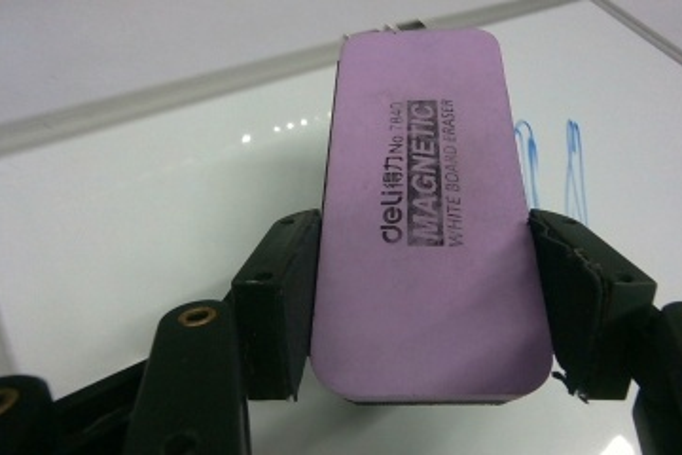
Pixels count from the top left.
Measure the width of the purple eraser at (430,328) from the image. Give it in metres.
0.044

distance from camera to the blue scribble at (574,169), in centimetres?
22.1

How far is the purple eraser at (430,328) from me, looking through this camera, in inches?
3.1

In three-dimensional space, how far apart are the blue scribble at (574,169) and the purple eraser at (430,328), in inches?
7.0

